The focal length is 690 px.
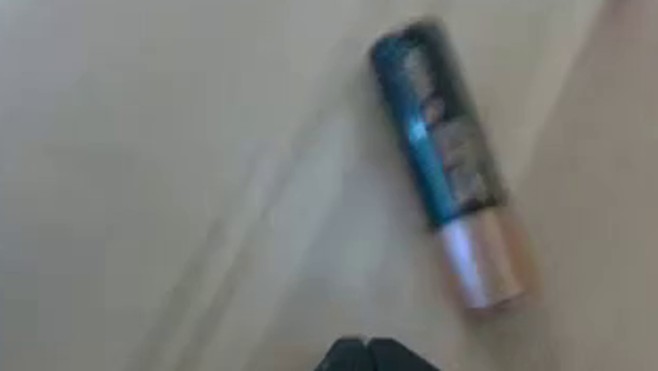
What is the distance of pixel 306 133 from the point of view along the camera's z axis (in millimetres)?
122

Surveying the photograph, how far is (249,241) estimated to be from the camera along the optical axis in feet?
0.373

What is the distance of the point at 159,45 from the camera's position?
0.392ft

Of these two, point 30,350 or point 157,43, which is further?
point 157,43

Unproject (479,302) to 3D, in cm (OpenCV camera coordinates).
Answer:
(2.6, 2.0, 11.5)

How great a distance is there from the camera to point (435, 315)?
0.390 ft

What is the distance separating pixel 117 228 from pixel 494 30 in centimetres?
8.3

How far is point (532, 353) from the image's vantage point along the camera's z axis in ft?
0.400

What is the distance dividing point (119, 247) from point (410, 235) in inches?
1.97

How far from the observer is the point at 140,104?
116 millimetres

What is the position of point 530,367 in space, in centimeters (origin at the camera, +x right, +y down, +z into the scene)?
(3.6, 3.3, 12.1)

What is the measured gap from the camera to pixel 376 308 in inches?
4.58

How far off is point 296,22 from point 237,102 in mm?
20

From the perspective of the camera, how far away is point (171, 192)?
0.369ft

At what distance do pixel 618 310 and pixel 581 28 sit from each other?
0.193ft

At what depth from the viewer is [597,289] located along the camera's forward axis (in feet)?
0.425

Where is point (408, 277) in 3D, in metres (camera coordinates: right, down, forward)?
(0.014, 0.016, 0.120)

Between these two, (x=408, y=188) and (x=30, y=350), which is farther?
(x=408, y=188)

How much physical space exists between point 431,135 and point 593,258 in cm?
4.3

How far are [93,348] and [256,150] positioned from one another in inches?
1.67
